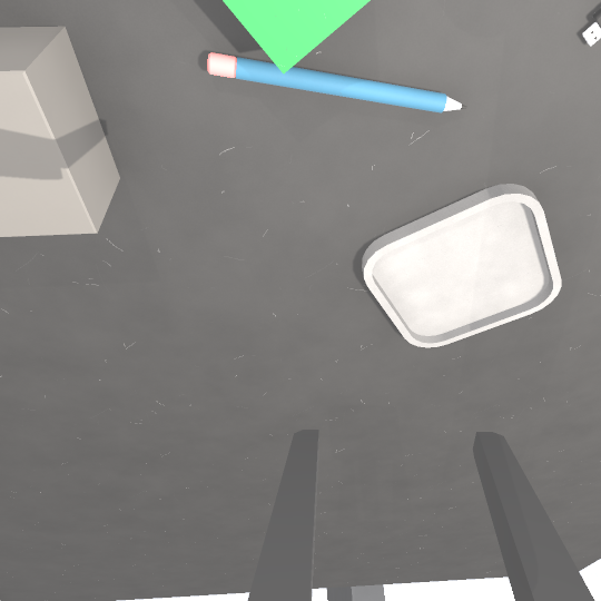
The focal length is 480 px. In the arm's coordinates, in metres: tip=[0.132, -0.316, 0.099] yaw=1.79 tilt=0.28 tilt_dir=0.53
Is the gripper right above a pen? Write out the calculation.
Pen: pixel (329, 84)
Spot straight below the gripper: (334, 88)
Gap right in the picture ≈ -0.002 m
Gap up in the picture ≈ 0.002 m
Picture right, in the arm's axes = (cos(yaw), sin(yaw)) = (cos(1.79), sin(1.79)) = (-0.217, 0.976)
Picture up, in the arm's axes = (-sin(yaw), cos(yaw)) = (-0.976, -0.217)
Move = gap right × picture right + gap up × picture up = -0.002 × (-0.217, 0.976) + 0.002 × (-0.976, -0.217) = (-0.002, -0.002) m
Goal = tip + move = (0.132, -0.316) + (-0.002, -0.002) = (0.130, -0.318) m
Distance to move = √((-0.002)² + (-0.002)²) = 0.003 m
Lined up (within 0.02 m)? 0.003 < 0.02, so yes
